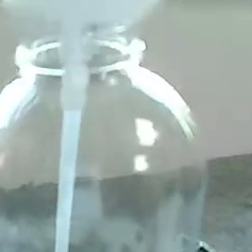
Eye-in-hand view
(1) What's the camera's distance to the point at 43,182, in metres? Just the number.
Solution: 0.09
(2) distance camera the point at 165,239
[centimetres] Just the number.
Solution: 10
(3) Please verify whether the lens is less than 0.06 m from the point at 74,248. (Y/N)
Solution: N
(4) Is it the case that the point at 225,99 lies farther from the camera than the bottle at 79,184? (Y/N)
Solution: Y
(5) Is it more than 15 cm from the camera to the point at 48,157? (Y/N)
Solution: N
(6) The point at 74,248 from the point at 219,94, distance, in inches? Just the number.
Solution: 23
